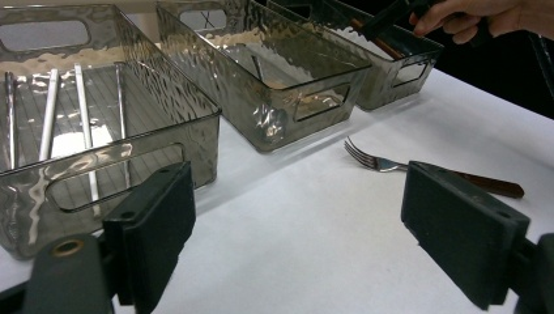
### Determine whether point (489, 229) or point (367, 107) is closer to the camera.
Point (489, 229)

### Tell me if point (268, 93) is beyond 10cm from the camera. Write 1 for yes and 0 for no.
1

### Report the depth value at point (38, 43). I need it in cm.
Approximately 32.8cm

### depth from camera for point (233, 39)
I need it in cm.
Approximately 49.0cm

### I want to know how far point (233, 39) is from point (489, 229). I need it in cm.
Approximately 49.3cm

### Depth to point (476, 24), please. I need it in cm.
Approximately 34.1cm

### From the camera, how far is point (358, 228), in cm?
Approximately 24.7cm

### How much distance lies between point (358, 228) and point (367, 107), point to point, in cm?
Approximately 20.6cm

